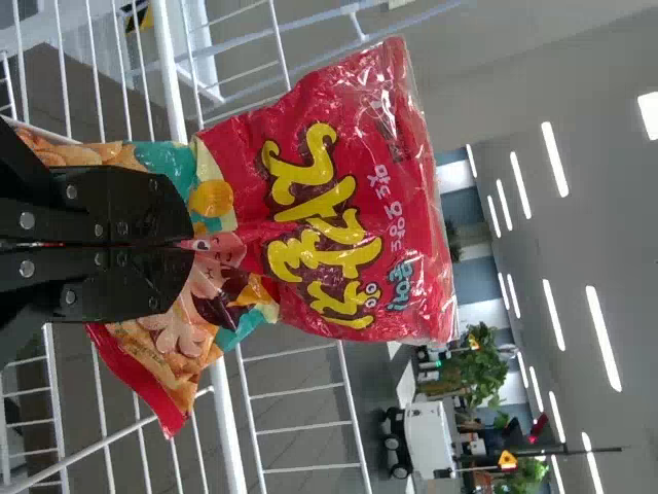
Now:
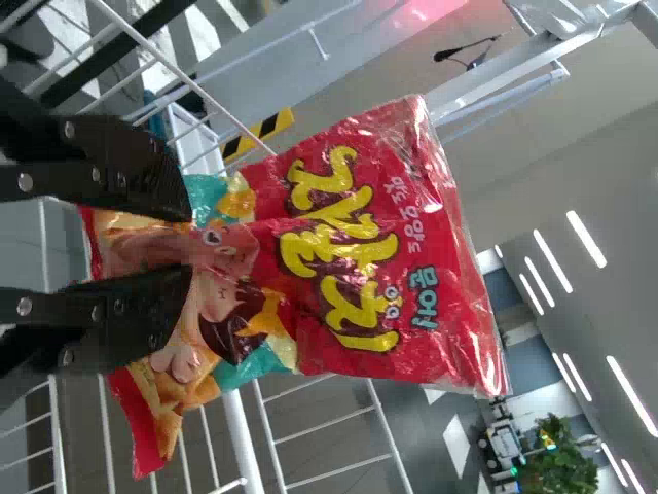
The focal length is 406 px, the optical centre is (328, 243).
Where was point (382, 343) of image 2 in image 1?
moved
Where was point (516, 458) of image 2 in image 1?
[443, 353]
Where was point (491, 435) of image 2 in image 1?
hidden
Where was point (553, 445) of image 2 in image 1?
[477, 346]
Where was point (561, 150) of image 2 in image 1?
[552, 46]
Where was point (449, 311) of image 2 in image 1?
moved
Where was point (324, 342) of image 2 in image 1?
moved
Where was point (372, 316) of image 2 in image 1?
moved
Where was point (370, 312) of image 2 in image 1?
moved
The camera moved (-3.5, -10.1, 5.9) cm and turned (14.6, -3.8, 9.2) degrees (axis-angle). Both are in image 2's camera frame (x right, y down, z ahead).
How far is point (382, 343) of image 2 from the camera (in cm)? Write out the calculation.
Same point in image 1: it moved, so can't triangulate
Estimated depth ≈ 19.6 cm
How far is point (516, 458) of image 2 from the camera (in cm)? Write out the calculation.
Same point in image 1: (443, 353)
Lens distortion: small
Corrected for the turn = (443, 353) rotated by (-14.6, 3.8, -9.2) degrees = (514, 453)
Parallax in y = 453 − 458 = -5 px, too small to triangulate
Estimated depth ≈ 763.9 cm
